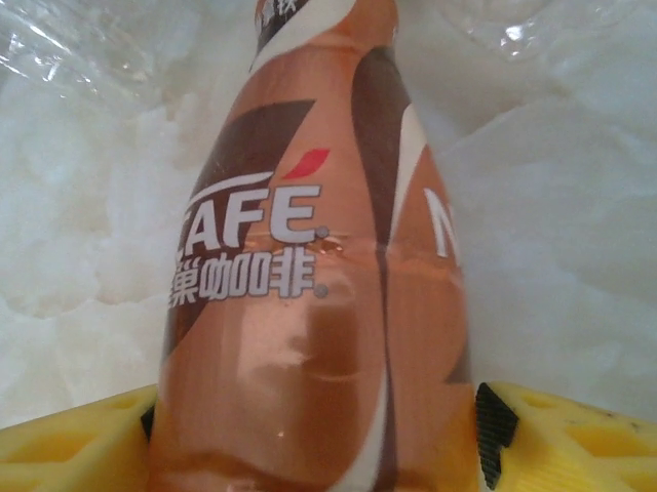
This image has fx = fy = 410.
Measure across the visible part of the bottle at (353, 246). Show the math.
Physical size ≈ 5.0 cm
Edge pixels: (180, 246), (456, 246)
Apparent size = 456 − 180 = 276 px
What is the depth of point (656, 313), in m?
0.101
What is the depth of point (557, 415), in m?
0.072
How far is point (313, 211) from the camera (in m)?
0.063
